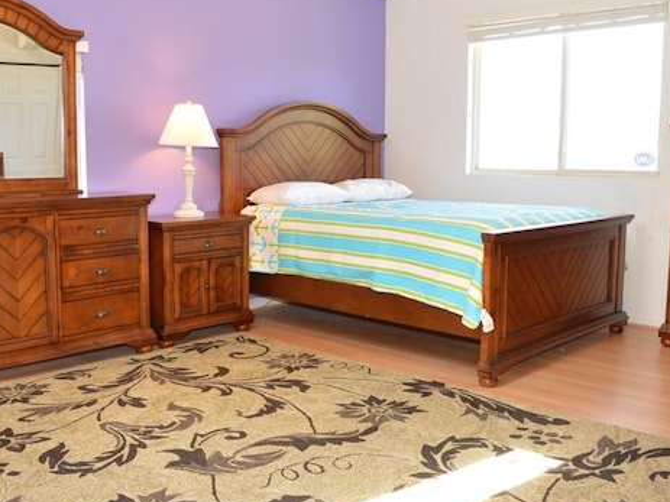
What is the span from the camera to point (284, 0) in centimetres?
537

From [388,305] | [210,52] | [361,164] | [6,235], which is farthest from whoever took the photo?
[361,164]

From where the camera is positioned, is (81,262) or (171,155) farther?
(171,155)

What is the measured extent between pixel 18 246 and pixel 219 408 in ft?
4.27

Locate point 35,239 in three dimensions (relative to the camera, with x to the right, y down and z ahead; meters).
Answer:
(-1.48, -0.06, 3.67)

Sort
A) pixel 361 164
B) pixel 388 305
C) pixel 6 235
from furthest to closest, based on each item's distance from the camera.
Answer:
pixel 361 164, pixel 388 305, pixel 6 235

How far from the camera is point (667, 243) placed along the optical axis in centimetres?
486

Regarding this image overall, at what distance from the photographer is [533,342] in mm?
3909

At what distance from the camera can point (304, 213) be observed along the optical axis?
4692mm

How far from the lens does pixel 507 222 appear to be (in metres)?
3.84

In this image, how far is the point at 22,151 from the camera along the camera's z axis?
3.96 m

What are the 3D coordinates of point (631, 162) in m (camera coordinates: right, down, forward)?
(1.97, -0.59, 5.07)

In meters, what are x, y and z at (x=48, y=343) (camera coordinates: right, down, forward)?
(-1.45, 0.47, 3.76)

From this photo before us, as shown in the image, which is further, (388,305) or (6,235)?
(388,305)

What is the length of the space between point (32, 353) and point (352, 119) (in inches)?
123

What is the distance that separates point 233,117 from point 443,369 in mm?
2306

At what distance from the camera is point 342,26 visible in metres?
5.82

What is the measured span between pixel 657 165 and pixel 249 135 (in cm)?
268

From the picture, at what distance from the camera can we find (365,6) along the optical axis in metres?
6.00

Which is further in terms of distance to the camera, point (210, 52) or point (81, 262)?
point (210, 52)

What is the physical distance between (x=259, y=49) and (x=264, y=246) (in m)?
1.45

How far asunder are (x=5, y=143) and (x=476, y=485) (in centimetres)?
291

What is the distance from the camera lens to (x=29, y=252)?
3.65m
